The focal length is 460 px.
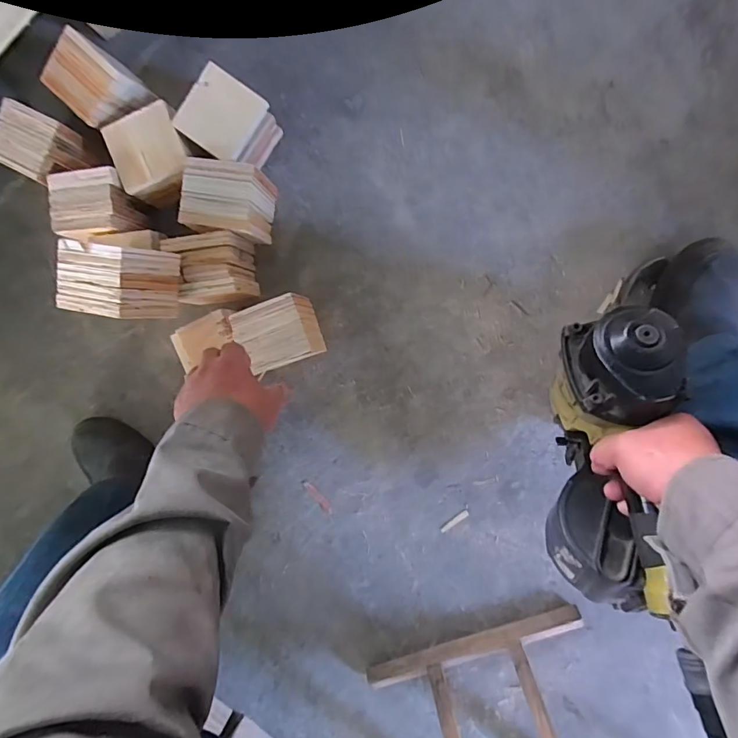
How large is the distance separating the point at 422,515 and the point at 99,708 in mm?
485

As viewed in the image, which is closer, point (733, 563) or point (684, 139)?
point (733, 563)

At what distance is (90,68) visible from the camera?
611 millimetres

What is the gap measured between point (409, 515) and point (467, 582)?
0.123m

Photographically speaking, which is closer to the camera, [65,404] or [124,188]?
[124,188]

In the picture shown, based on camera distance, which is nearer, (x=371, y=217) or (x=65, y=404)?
(x=371, y=217)

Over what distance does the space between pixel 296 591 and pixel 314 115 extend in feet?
2.268

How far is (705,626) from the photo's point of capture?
0.956ft

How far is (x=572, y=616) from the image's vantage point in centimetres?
60.9

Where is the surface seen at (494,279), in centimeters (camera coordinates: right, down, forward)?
(17.1, -12.2, 62.5)

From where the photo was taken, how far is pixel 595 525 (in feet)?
1.527

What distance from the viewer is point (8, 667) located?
0.230 meters

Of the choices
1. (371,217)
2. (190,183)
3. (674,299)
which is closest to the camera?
(674,299)

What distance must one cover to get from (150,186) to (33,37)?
31.1 cm

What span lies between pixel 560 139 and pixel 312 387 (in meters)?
0.474

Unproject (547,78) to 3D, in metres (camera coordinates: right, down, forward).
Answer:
(0.235, -0.383, 0.604)

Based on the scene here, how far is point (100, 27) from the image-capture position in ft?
2.213

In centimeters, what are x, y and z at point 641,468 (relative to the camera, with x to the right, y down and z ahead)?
(21.7, 7.9, 36.6)

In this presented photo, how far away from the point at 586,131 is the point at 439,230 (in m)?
0.226

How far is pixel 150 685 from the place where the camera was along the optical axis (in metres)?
0.229

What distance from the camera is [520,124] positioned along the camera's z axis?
0.610m

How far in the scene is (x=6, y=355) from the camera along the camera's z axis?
78.6 centimetres

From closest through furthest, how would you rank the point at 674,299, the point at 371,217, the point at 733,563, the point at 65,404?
1. the point at 733,563
2. the point at 674,299
3. the point at 371,217
4. the point at 65,404
